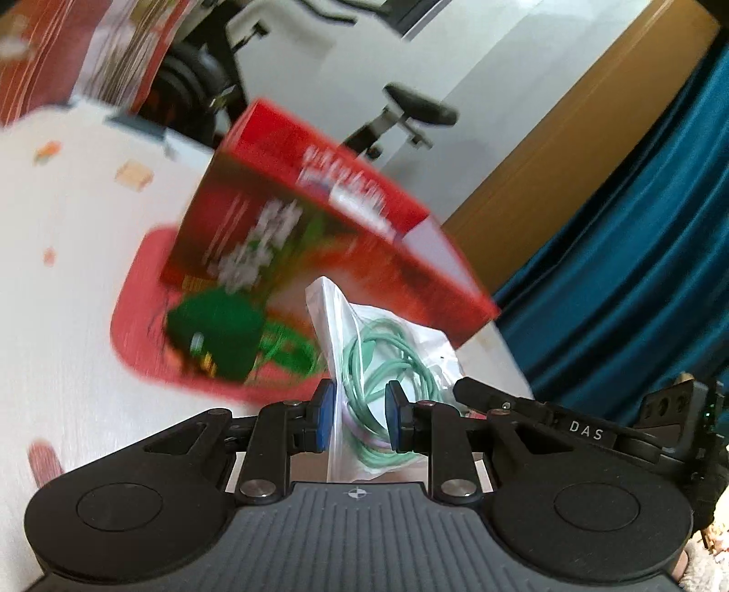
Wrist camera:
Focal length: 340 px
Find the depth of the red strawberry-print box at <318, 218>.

23.3 centimetres

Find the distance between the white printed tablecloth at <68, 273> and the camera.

18.1 centimetres

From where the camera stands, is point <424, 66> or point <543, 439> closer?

Point <543, 439>

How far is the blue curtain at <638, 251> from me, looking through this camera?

75.3 centimetres

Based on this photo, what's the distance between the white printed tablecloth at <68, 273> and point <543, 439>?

29.0 centimetres

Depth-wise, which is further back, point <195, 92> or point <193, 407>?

Point <195, 92>

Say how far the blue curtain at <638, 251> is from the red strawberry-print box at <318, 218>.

101.2 centimetres

